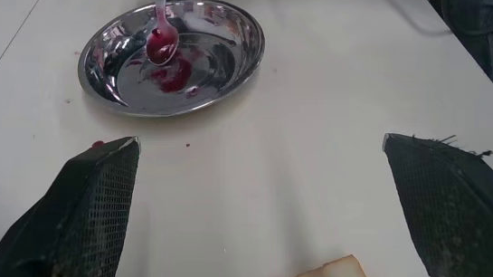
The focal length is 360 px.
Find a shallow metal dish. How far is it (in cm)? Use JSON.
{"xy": [222, 42], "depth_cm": 29.2}
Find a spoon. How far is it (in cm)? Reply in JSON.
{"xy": [164, 38], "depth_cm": 27.9}
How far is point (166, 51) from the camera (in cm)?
28.1
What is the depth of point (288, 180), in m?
0.210
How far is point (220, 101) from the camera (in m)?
0.260
